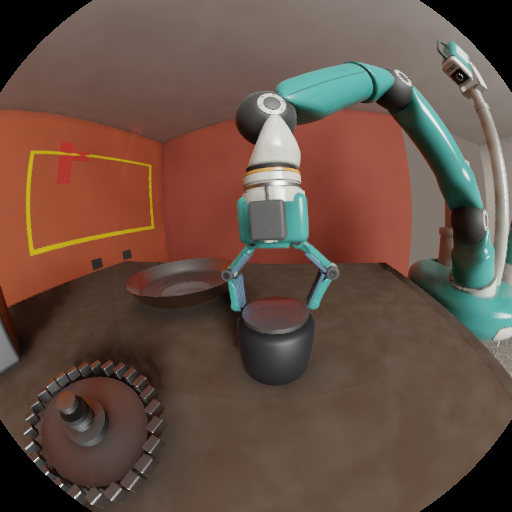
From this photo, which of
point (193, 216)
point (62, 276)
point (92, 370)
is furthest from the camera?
point (193, 216)

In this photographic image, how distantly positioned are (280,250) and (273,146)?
1.45m

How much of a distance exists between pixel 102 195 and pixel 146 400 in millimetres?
1606

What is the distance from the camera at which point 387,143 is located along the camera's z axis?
1097 millimetres

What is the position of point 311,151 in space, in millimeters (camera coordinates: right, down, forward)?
(465, -876, 1314)

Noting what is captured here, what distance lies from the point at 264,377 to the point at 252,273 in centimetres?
44.6

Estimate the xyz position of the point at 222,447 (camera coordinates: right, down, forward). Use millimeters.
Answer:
(-30, 173, 98)

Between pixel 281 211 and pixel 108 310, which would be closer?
pixel 281 211

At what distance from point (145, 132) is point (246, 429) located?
6.924 ft

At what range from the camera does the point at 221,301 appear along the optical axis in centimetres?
41.5

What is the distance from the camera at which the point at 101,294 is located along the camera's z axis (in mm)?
446

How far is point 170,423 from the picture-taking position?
0.12 m

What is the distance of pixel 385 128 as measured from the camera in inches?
41.72

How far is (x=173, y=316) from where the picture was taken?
1.135 ft

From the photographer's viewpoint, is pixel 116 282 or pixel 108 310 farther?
pixel 116 282

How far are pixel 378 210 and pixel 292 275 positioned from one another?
124.5 cm

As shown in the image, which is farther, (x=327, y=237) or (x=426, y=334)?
(x=327, y=237)

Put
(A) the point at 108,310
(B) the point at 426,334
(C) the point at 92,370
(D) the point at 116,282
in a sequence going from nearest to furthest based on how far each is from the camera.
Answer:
(C) the point at 92,370
(B) the point at 426,334
(A) the point at 108,310
(D) the point at 116,282

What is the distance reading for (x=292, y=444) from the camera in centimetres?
9.9

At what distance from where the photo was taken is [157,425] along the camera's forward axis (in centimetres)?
9.0

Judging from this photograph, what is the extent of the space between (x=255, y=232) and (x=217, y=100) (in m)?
1.52

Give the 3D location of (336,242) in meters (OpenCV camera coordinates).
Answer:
(0.678, -0.114, 1.437)

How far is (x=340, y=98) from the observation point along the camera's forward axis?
0.503ft
